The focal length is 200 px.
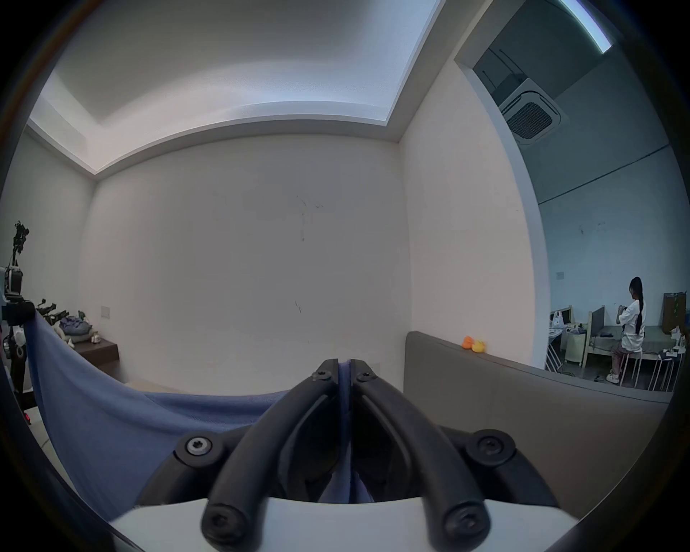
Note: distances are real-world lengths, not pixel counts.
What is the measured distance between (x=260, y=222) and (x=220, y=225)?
26.6 cm

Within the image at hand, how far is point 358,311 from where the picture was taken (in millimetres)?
1166

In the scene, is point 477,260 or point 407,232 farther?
point 407,232

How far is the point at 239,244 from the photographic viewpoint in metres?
1.110

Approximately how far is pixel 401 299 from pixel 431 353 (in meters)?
0.422

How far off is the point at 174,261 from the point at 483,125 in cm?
177.7

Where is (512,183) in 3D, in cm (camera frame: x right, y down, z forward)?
(51.3, -28.6, 44.3)

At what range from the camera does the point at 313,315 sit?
1.131 meters

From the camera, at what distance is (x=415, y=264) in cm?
115.8

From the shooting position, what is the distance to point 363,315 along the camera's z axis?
1167 millimetres

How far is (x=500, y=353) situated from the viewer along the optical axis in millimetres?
495

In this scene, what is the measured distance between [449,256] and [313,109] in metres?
1.328

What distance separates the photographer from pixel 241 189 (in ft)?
3.744

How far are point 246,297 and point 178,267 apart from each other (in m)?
0.546

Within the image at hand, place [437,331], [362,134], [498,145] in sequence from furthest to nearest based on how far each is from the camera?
[362,134]
[437,331]
[498,145]

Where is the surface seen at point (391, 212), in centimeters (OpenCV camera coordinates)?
(30.3, -41.3, 125.5)

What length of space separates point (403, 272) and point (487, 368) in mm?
800

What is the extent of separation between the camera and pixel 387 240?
1232mm

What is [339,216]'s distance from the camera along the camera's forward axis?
1209 mm

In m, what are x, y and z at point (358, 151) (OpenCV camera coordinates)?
(0.093, -0.889, 1.277)

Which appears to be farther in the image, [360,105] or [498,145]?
[360,105]

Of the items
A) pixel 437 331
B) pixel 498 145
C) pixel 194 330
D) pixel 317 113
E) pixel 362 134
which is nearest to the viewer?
pixel 498 145
